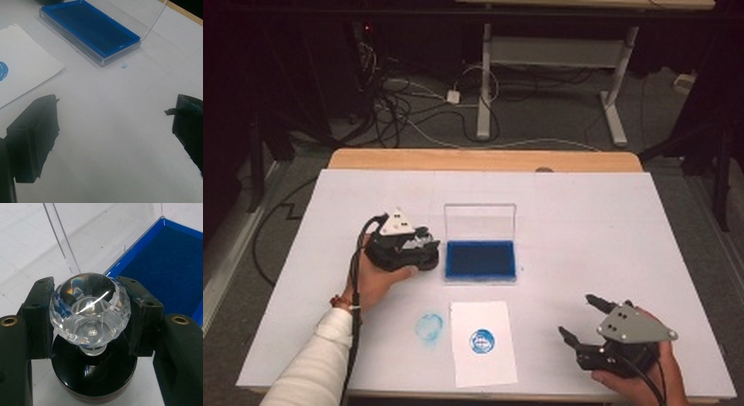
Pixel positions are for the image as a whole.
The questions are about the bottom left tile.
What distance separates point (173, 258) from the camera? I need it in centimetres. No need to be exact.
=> 18 cm
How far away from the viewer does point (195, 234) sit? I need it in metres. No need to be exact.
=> 0.20 m
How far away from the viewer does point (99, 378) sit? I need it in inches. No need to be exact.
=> 4 in
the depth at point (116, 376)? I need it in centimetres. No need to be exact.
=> 10 cm
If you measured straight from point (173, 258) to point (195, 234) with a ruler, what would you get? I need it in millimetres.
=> 47 mm
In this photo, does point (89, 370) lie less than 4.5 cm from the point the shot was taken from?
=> no
